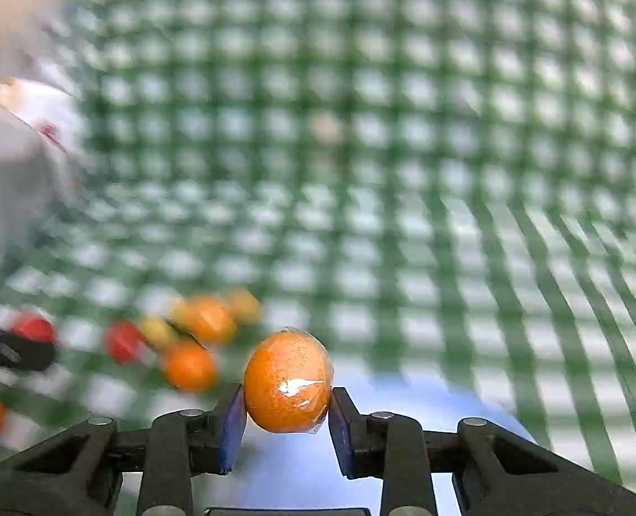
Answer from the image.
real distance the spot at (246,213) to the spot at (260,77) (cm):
18.9
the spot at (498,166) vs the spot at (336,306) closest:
spot at (336,306)
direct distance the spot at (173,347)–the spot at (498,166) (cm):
48.0
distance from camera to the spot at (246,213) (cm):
52.0
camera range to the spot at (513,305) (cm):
39.3
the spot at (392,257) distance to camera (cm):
45.2
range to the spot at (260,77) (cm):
52.3
